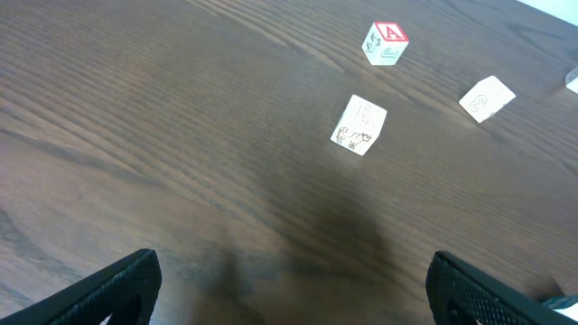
### I need the approach-axis distance from the fingertips to the cube at column 490, row 95. Answer in inches. A rough figure will do. Digits only.
8

### I need the approach-axis distance from the fingertips to the block at column 358, row 129. Answer in inches. A rough figure will do. Digits only.
5

### how much to move the arm left or right and up or down so it lines up with the cube at column 490, row 95
Answer in inches. A rough figure will do.
right: 8, up: 0

### Can you confirm the jaws are lined up with the block at column 358, row 129 to within 1.3 inches? Answer yes or no.
No.

